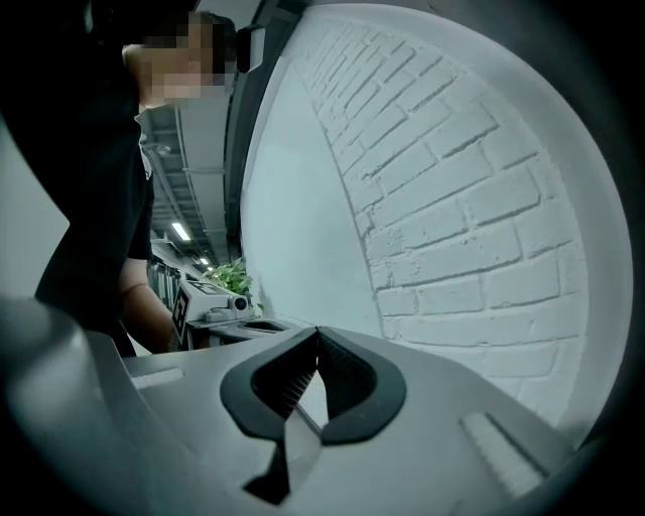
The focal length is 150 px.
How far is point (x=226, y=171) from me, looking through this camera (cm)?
Approx. 184.9 centimetres
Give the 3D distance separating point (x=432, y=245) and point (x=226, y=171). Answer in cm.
Approx. 257.6 centimetres
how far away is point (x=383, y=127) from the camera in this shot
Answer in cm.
Approx. 26.4 centimetres
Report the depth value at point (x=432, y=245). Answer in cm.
Approx. 22.9 centimetres
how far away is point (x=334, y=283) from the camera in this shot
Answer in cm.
Approx. 46.9 centimetres
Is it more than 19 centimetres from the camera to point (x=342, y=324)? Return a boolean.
True
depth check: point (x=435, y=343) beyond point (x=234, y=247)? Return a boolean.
False
